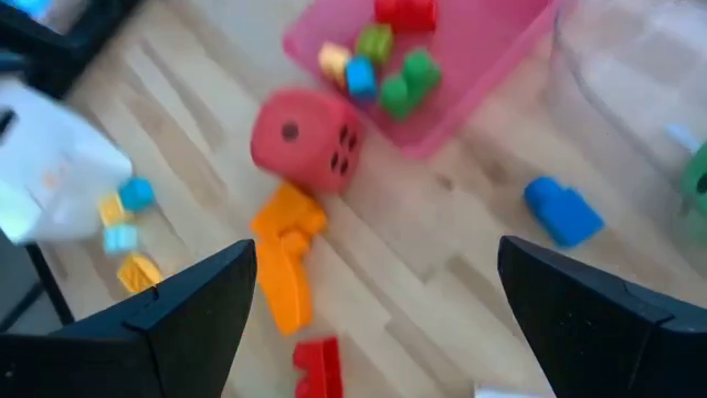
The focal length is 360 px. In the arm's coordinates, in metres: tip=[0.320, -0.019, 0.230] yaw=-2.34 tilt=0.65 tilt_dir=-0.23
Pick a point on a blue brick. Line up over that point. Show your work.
Blue brick: pixel (568, 219)
Spot straight below the gripper: (460, 264)
Gap right in the picture: about 0.086 m
Gap up in the picture: about 0.035 m
Picture right, in the arm's axes = (cos(yaw), sin(yaw)) = (cos(-2.34), sin(-2.34)) = (-0.696, -0.718)
Picture up, in the arm's axes = (-sin(yaw), cos(yaw)) = (0.718, -0.696)
Move = gap right * picture right + gap up * picture up = 0.086 * (-0.696, -0.718) + 0.035 * (0.718, -0.696) = (-0.035, -0.086) m
New position = tip + move = (0.320, -0.019) + (-0.035, -0.086) = (0.285, -0.105) m
Length of the move = sqrt((-0.035)^2 + (-0.086)^2) = 0.093 m
Lined up before the move (within 0.02 m)? 0.093 >= 0.02, so no
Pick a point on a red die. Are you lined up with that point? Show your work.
Red die: pixel (307, 136)
Spot straight below the gripper: (460, 264)
Gap right in the picture: about -0.115 m
Gap up in the picture: about 0.110 m
Picture right, in the arm's axes = (cos(yaw), sin(yaw)) = (cos(-2.34), sin(-2.34)) = (-0.696, -0.718)
Picture up, in the arm's axes = (-sin(yaw), cos(yaw)) = (0.718, -0.696)
Move = gap right * picture right + gap up * picture up = -0.115 * (-0.696, -0.718) + 0.110 * (0.718, -0.696) = (0.159, 0.006) m
New position = tip + move = (0.320, -0.019) + (0.159, 0.006) = (0.479, -0.013) m
Length of the move = sqrt(0.159^2 + 0.006^2) = 0.159 m
Lined up (within 0.02 m)? 0.159 >= 0.02, so no
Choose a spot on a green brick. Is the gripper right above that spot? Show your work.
Green brick: pixel (405, 87)
Spot straight below the gripper: (460, 264)
Gap right in the picture: about -0.037 m
Gap up in the picture: about 0.163 m
Picture right, in the arm's axes = (cos(yaw), sin(yaw)) = (cos(-2.34), sin(-2.34)) = (-0.696, -0.718)
Picture up, in the arm's axes = (-sin(yaw), cos(yaw)) = (0.718, -0.696)
Move = gap right * picture right + gap up * picture up = -0.037 * (-0.696, -0.718) + 0.163 * (0.718, -0.696) = (0.143, -0.087) m
New position = tip + move = (0.320, -0.019) + (0.143, -0.087) = (0.463, -0.106) m
Length of the move = sqrt(0.143^2 + (-0.087)^2) = 0.167 m
Lined up (within 0.02 m)? 0.167 >= 0.02, so no
